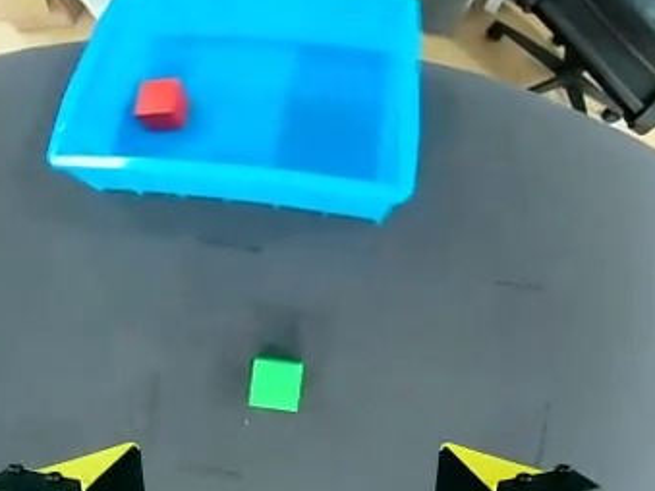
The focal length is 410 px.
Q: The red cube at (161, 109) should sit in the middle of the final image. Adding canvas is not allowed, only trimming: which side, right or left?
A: Right
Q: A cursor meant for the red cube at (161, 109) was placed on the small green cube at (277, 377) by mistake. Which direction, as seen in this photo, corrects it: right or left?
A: Left
